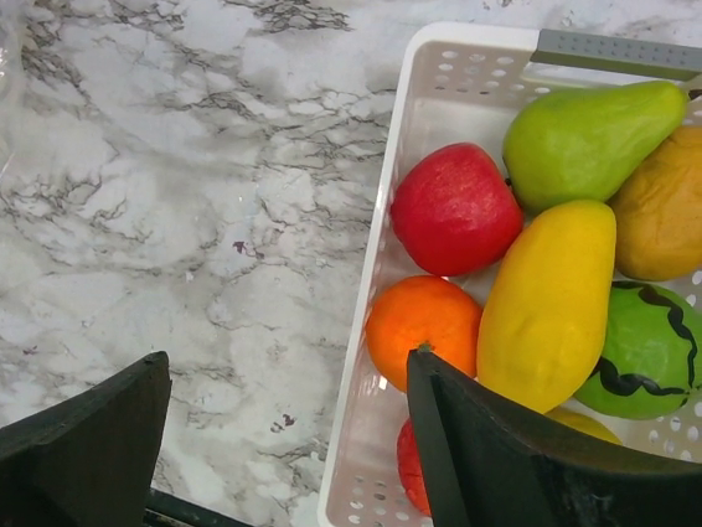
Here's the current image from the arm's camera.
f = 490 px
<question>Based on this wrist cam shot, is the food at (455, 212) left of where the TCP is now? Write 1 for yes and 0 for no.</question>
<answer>0</answer>
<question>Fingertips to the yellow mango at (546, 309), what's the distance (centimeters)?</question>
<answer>15.3cm</answer>
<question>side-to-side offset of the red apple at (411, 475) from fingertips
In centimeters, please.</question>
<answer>6.8cm right</answer>
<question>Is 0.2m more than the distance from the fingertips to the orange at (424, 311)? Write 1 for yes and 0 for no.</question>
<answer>1</answer>
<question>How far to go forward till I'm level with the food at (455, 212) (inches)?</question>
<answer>4.9in</answer>
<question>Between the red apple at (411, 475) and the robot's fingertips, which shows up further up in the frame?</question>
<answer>the robot's fingertips</answer>
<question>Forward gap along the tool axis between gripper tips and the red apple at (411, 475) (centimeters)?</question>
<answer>2.7cm</answer>
